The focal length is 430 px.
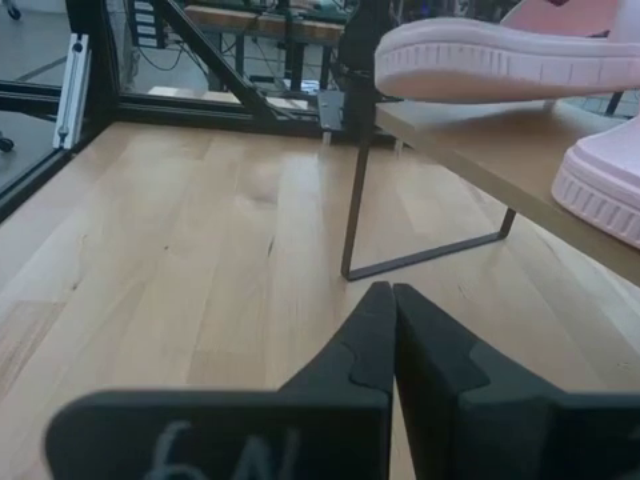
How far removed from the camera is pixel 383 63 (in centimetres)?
22.5

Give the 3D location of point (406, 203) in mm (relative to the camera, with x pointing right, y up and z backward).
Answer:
(98, 42, -487)

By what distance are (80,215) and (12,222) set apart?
0.166 feet

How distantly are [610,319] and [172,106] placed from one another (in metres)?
0.592

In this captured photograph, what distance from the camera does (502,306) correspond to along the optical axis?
35.3 centimetres

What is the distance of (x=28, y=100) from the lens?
59.2 cm

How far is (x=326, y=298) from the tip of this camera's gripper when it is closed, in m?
0.236

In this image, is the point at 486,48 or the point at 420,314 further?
the point at 486,48

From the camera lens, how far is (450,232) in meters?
0.446

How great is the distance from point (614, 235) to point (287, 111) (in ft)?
1.799

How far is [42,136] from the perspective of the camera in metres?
0.534

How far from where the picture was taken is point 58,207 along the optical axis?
1.356 feet

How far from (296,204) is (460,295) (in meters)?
0.195

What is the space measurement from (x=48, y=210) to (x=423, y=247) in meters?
0.346

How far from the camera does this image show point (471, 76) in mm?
212

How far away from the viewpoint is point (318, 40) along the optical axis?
161.7 cm

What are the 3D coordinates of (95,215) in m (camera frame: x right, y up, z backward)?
(-0.203, 0.022, -0.408)

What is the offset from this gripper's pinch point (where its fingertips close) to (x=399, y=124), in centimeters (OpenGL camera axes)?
(2.7, 8.5, -13.8)

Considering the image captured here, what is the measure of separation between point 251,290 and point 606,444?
318 millimetres

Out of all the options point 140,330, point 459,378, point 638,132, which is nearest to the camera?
point 459,378

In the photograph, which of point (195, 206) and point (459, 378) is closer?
point (459, 378)

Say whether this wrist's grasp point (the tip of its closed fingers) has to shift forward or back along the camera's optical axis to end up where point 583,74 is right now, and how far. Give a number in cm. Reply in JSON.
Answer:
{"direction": "forward", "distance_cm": 11.8}

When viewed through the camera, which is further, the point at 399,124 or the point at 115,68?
the point at 115,68

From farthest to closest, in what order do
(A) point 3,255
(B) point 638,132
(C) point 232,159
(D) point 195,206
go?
(C) point 232,159 > (D) point 195,206 > (A) point 3,255 > (B) point 638,132

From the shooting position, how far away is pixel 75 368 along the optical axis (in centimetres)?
26.8

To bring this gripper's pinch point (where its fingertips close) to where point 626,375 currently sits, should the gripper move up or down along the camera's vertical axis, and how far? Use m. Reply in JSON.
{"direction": "down", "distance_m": 0.080}

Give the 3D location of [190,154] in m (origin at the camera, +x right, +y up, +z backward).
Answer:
(-0.157, 0.105, -0.540)
